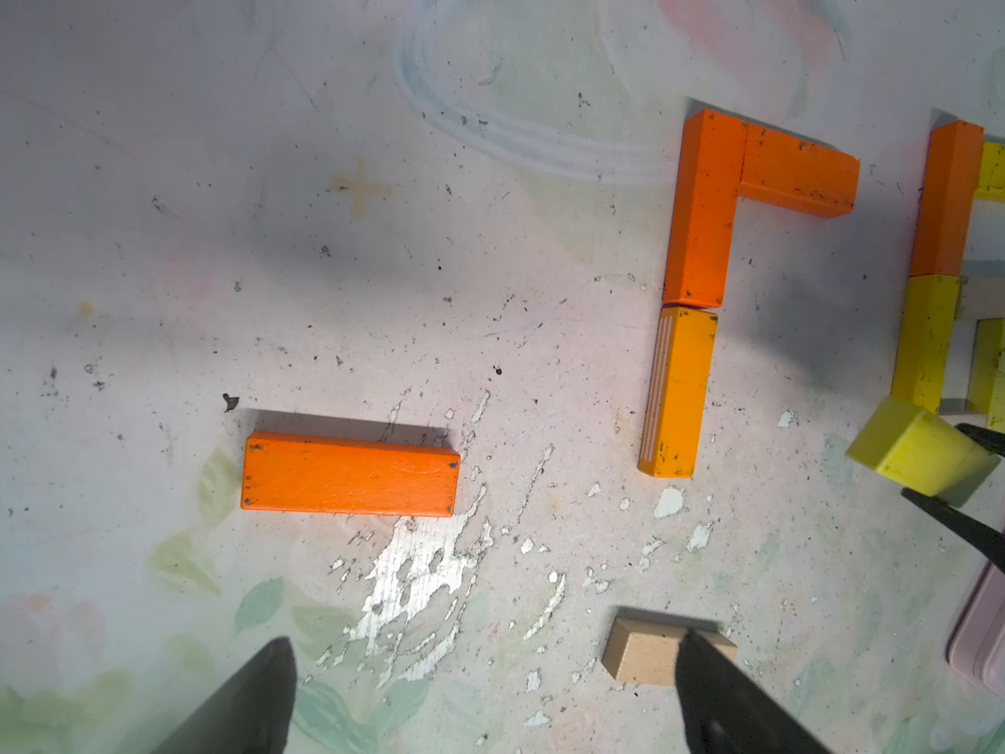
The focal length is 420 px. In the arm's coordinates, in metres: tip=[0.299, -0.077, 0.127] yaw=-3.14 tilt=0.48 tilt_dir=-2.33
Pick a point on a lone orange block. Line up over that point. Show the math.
Lone orange block: at (349, 473)
Going straight down, the gripper lands at: (409, 495)
Gap right in the image ≈ -0.026 m
Gap up in the image ≈ 0.012 m
Image right, in the arm's axes = (cos(yaw), sin(yaw)) = (cos(-3.14), sin(-3.14)) = (-1.000, -0.002)
Image up, in the arm's axes = (-sin(yaw), cos(yaw)) = (0.002, -1.000)
Move = gap right * image right + gap up * image up = -0.026 * (-1.000, -0.002) + 0.012 * (0.002, -1.000) = (0.026, -0.012) m
Goal = tip + move = (0.299, -0.077) + (0.026, -0.012) = (0.325, -0.089) m
Distance to move = sqrt(0.026^2 + (-0.012)^2) = 0.029 m
Already lined up (within 0.02 m)? 0.029 >= 0.02, so no
